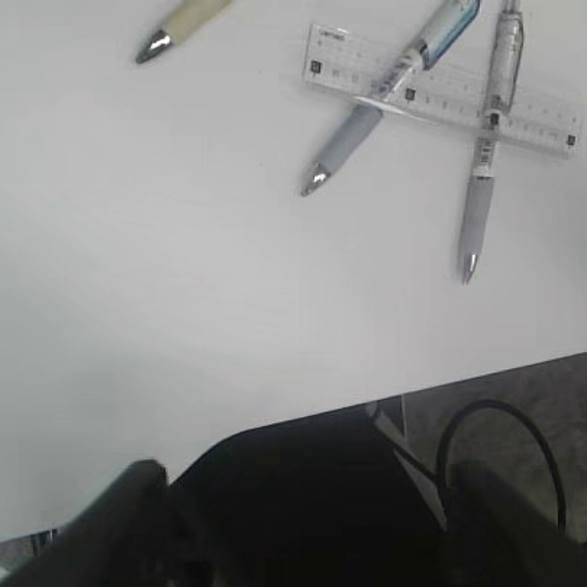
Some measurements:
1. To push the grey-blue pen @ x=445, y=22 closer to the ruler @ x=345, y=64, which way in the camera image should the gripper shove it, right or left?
Left
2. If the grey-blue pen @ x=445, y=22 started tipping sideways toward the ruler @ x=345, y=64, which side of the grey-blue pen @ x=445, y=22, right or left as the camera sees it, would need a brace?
Left
